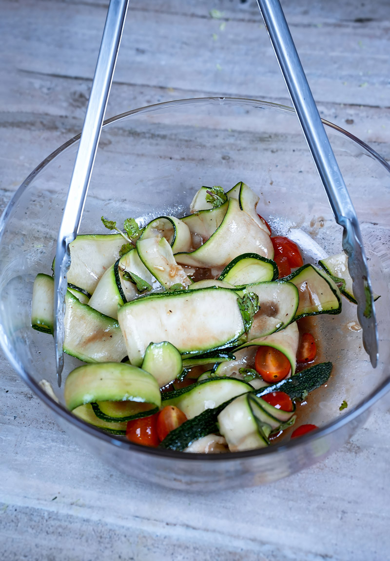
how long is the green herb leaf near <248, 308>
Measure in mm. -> About 26 mm.
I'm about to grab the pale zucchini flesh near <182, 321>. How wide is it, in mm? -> About 39 mm.
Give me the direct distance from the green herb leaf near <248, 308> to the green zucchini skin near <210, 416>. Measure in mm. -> About 77 mm.
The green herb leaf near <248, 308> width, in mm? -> About 13 mm.
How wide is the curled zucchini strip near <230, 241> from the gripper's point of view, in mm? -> About 37 mm.
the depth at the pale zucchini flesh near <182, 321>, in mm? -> About 498 mm.
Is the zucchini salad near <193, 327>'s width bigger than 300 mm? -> No.
